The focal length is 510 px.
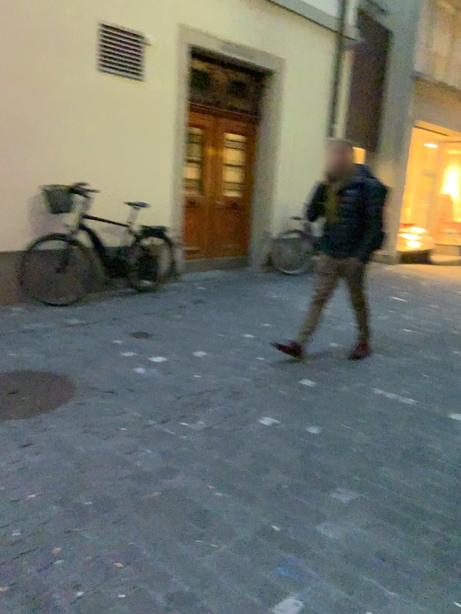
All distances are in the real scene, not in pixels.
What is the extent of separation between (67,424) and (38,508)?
74cm

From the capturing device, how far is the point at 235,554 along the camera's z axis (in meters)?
1.80

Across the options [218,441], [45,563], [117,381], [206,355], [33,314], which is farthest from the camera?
[33,314]

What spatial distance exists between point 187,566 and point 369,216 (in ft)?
9.42

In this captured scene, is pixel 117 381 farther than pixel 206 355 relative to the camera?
No

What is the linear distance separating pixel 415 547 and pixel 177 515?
890mm

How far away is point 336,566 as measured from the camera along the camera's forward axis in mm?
1750

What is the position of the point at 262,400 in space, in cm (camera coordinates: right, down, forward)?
(20, 62, 315)

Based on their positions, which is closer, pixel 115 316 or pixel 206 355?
pixel 206 355

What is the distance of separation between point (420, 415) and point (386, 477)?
82cm

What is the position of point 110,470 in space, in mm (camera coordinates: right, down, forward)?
(-540, 771, 2318)

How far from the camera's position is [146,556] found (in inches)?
69.7

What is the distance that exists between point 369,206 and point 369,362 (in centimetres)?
119

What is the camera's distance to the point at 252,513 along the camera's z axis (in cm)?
202

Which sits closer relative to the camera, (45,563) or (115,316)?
(45,563)

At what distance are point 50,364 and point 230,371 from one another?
1.26 meters

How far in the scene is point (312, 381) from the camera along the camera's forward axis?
3.50 metres

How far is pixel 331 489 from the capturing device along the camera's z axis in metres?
2.20

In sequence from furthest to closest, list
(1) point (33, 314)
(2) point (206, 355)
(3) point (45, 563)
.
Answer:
(1) point (33, 314) > (2) point (206, 355) > (3) point (45, 563)

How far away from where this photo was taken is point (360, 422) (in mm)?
2881

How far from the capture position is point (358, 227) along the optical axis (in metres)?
3.81

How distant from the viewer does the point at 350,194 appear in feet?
12.2

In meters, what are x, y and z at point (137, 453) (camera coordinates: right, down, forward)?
(-0.45, 0.74, 2.47)
